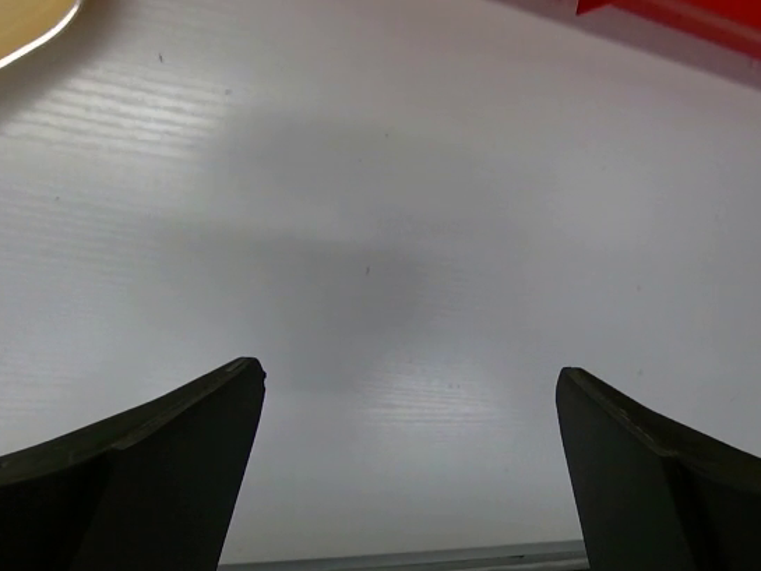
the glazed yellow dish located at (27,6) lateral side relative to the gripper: Left
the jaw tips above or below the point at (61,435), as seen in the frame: Above
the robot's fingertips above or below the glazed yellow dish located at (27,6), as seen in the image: Below
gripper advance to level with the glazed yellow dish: 15 cm
